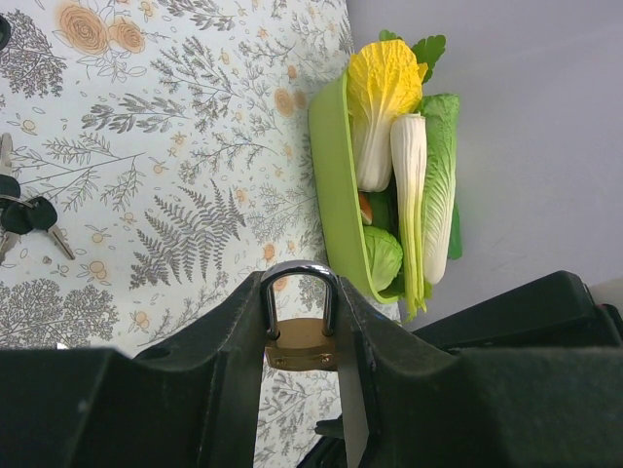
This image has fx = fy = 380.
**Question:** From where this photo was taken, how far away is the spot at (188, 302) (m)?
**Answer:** 0.382 meters

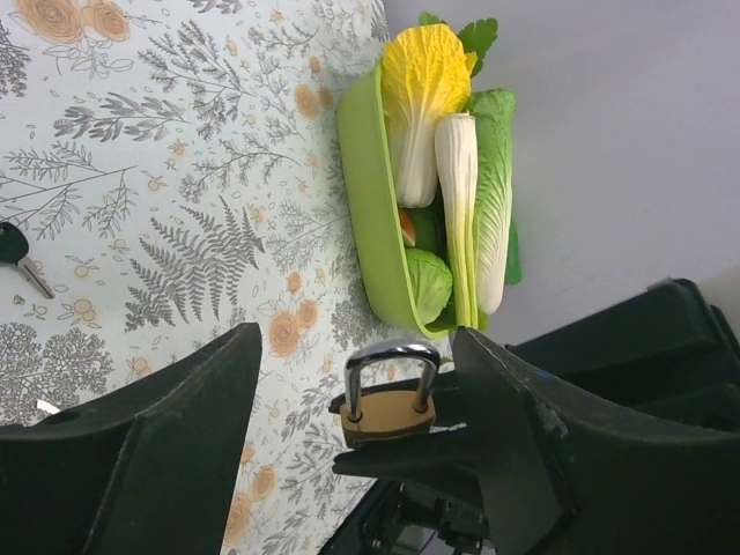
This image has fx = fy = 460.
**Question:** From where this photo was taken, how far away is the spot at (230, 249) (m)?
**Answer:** 0.413 meters

